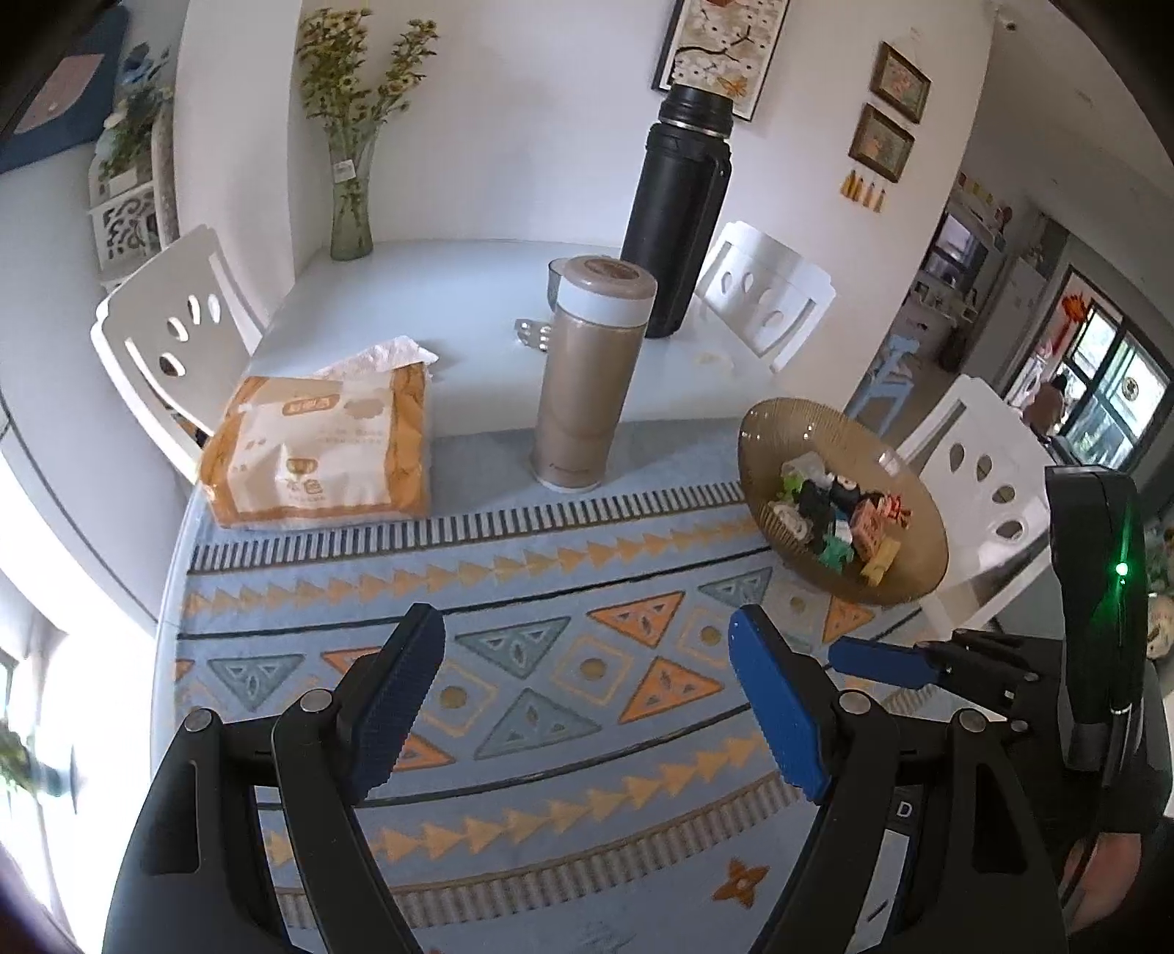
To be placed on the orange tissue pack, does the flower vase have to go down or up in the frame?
Down.

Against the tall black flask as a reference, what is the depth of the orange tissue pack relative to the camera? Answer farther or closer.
Closer.

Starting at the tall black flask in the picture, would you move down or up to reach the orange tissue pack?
Down.

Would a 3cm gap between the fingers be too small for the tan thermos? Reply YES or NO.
YES.

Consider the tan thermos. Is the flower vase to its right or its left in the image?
Left.

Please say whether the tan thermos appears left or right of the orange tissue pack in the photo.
Right.

